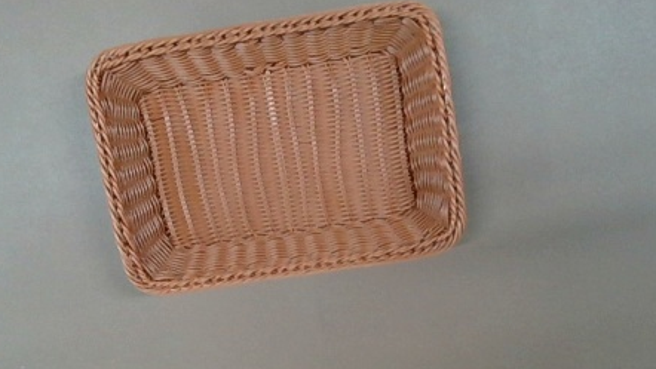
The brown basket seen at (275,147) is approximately 24.3 centimeters in width.
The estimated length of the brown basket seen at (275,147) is 34.4 centimeters.
